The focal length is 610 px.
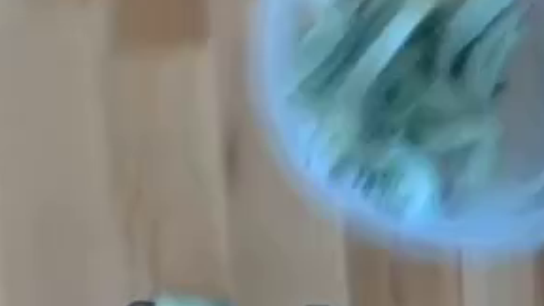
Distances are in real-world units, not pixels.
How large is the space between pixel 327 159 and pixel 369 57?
4.1 centimetres

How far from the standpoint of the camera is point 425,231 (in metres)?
0.245

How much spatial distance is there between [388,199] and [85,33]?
134 millimetres

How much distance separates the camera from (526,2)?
0.257 m

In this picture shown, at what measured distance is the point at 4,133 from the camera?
23.2cm

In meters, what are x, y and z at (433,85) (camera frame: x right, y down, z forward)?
(0.060, -0.024, 0.248)

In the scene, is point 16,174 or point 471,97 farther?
point 471,97

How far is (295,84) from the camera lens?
0.804ft

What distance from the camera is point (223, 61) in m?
0.243

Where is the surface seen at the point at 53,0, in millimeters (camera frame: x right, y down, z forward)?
(-86, -60, 239)

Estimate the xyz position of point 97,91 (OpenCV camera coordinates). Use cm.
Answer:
(-6.9, -2.4, 23.7)

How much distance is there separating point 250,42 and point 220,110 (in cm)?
2.9

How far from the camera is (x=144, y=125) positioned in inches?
9.36

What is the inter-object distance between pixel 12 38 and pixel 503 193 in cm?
20.0

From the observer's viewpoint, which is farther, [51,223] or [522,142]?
[522,142]

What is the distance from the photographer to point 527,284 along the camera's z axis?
0.246m

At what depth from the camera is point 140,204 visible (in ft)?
0.769

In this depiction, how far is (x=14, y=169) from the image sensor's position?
0.231 meters

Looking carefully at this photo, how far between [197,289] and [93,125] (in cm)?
7.6
